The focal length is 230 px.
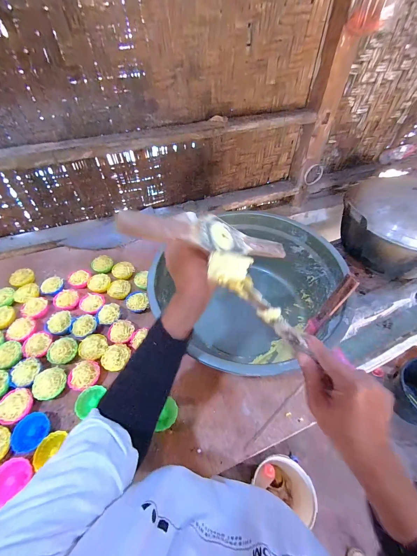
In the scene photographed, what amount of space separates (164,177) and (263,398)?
809 millimetres

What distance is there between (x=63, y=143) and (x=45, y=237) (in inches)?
13.70

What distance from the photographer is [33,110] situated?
0.670 meters

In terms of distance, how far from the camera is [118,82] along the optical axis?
68.2 cm

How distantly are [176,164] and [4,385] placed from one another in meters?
0.818

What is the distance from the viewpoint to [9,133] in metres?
0.694

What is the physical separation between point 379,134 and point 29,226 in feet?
5.033

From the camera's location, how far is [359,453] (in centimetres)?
23.3

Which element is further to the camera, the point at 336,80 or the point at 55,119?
the point at 336,80

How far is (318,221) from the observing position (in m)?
1.178

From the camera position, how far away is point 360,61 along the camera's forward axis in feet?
2.700

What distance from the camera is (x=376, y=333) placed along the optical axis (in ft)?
2.839

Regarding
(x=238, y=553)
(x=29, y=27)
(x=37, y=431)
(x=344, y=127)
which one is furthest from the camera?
(x=344, y=127)

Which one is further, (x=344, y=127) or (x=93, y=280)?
(x=344, y=127)

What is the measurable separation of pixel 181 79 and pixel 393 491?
0.981m

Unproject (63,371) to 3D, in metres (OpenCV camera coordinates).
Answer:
(-0.306, 0.198, 0.493)

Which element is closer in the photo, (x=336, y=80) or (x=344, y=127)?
(x=336, y=80)

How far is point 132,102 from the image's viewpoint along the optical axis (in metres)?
0.719

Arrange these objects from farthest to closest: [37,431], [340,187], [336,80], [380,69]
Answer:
[340,187] → [380,69] → [336,80] → [37,431]

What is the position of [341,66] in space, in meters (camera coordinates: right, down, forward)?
(0.419, -0.668, 0.738)

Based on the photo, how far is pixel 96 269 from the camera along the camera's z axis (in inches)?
26.76

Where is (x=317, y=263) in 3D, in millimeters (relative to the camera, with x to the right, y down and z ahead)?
(260, -36, 559)

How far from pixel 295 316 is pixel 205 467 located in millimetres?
383
